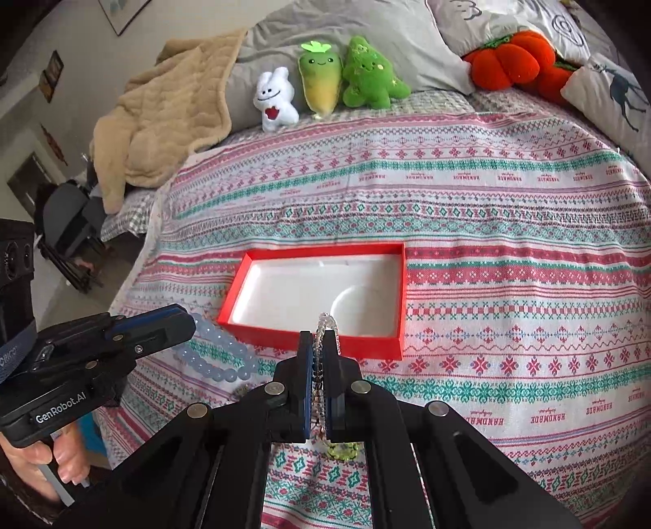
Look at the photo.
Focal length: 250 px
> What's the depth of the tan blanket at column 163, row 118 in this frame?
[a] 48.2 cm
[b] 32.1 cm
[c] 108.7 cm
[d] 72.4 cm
[d] 72.4 cm
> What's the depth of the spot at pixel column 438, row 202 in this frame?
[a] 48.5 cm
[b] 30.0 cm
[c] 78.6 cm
[b] 30.0 cm
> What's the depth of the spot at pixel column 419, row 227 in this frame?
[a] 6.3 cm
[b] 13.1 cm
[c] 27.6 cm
[c] 27.6 cm
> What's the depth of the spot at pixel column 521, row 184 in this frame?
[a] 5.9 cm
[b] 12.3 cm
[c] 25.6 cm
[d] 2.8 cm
[c] 25.6 cm
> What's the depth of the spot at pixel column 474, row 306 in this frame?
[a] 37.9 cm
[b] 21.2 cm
[b] 21.2 cm
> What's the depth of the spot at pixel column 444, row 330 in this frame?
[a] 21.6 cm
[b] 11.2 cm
[a] 21.6 cm
